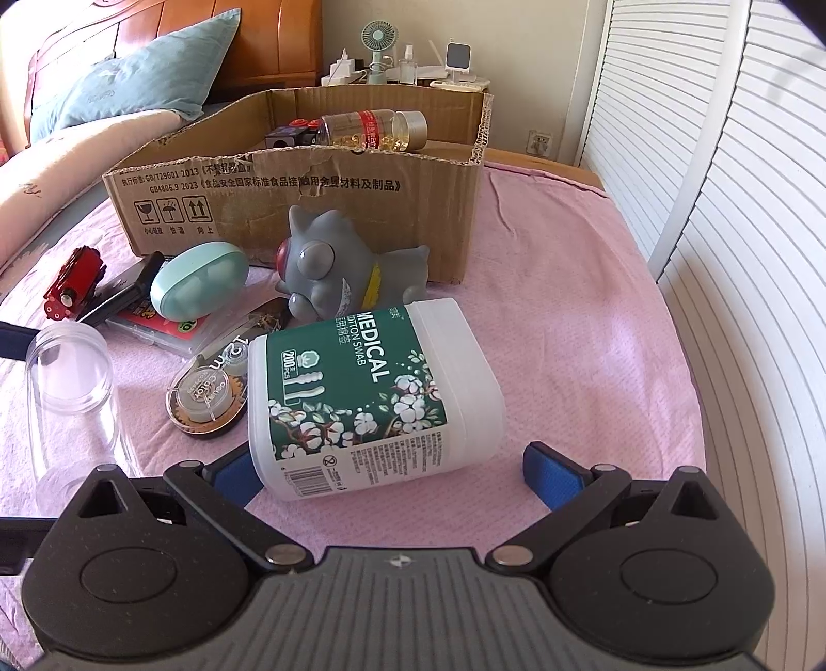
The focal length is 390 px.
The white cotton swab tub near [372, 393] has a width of 8.2 cm.
